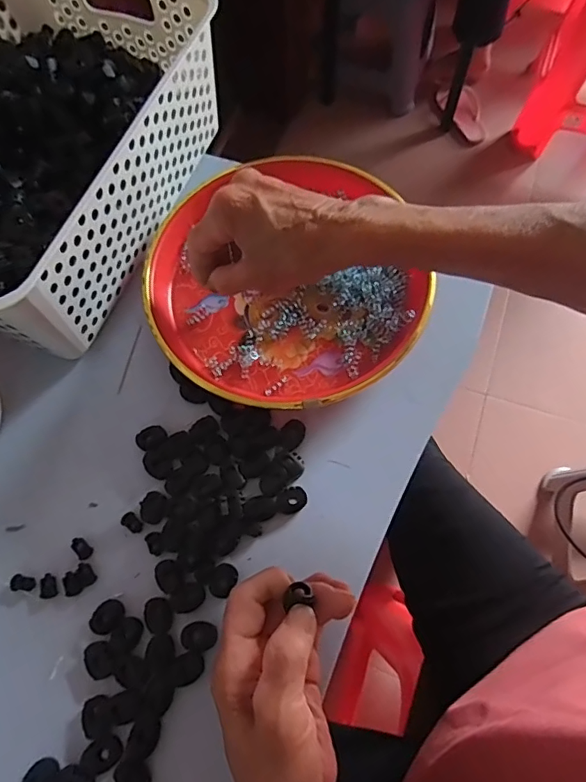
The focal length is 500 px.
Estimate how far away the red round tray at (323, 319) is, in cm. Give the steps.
Edge pixels: (141, 287), (437, 285)
Actual size ≈ 23.4 cm
Size in pixels = √((437 - 141)² + (287 - 285)²) = 296 px
Distance from the camera = focal length × actual size / size in pixels = 500 × 23.4 / 296 = 39.5 cm
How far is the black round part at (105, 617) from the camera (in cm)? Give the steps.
Edge pixels: (92, 631), (121, 602)
Actual size ≈ 2.7 cm
Size in pixels = √((121 - 92)² + (631 - 602)²) = 41 px
Distance from the camera = focal length × actual size / size in pixels = 500 × 2.7 / 41 = 32.9 cm
